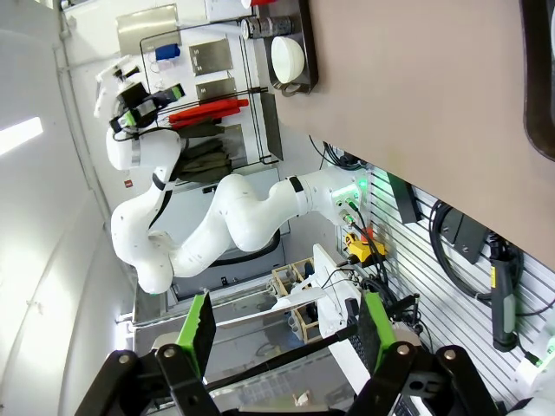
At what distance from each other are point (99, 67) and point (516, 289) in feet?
14.09

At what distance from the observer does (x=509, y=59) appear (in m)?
0.23

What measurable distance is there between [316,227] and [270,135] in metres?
1.52

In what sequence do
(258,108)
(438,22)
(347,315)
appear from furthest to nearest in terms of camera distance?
(258,108) > (347,315) > (438,22)

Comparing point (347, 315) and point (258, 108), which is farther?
point (258, 108)

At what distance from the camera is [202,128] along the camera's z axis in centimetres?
389.5

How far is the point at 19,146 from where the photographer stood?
1.84 metres

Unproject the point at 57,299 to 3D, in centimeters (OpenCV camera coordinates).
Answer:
(-169.6, 63.9, 189.8)

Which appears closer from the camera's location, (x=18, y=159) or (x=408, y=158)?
(x=408, y=158)

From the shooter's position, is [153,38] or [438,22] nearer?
[438,22]

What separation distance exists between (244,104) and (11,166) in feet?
10.02

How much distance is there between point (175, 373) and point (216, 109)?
4179mm

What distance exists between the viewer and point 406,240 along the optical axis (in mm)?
744

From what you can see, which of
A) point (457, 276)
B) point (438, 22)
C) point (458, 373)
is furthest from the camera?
point (457, 276)

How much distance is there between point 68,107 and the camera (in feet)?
9.73

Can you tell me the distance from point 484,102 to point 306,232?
378.3cm

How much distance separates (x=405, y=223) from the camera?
69.9 cm

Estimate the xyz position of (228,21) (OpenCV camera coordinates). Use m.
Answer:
(-0.714, -2.601, 3.630)

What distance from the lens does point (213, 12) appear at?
3.37 meters

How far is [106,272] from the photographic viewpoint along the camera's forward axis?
121.09 inches

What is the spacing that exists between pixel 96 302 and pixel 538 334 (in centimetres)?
319.0

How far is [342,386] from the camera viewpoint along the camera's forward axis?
7.647 ft

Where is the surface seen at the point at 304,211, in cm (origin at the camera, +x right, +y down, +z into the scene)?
(6.6, -0.9, 89.7)
